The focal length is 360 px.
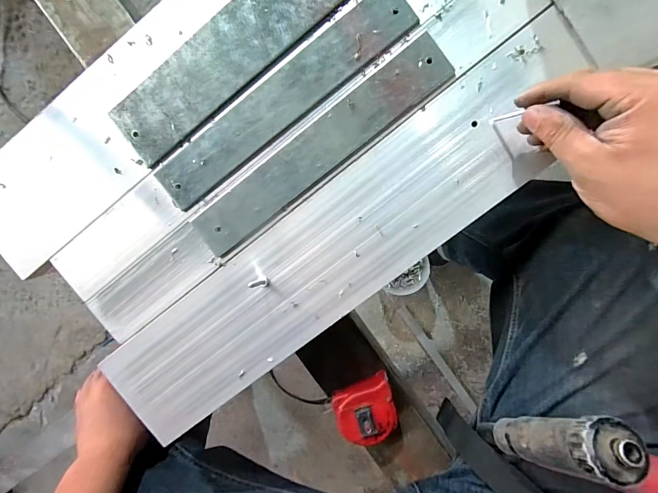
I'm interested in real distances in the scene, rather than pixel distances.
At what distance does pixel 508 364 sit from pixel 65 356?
102.7 centimetres

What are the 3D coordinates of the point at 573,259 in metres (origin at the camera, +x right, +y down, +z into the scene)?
(0.232, 0.012, 0.355)

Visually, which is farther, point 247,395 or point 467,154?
point 247,395

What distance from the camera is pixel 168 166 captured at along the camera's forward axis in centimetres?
30.2

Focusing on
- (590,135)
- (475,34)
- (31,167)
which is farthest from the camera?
(31,167)

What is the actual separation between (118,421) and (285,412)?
0.579 metres

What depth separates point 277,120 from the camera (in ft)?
0.967

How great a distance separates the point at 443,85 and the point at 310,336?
0.237m

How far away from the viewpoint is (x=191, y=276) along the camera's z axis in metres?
0.314

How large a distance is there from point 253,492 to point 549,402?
33.4cm

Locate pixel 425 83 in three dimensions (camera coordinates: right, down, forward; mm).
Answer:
(77, -131, 288)

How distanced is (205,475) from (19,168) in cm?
39.3

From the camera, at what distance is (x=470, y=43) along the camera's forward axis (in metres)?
0.286

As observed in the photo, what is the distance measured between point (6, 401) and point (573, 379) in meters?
1.251

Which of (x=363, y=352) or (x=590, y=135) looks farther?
(x=363, y=352)

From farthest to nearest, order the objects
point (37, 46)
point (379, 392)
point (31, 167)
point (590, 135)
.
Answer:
point (37, 46) → point (379, 392) → point (31, 167) → point (590, 135)

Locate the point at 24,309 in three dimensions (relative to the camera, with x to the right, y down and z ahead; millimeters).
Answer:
(-761, 156, 862)

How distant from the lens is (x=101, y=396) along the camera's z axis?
1.310 ft

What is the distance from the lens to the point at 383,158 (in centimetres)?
30.1

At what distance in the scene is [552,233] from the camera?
1.246 feet

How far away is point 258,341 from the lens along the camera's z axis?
1.066ft

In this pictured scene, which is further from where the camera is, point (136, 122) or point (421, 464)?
point (421, 464)

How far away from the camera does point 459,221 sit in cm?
30.6
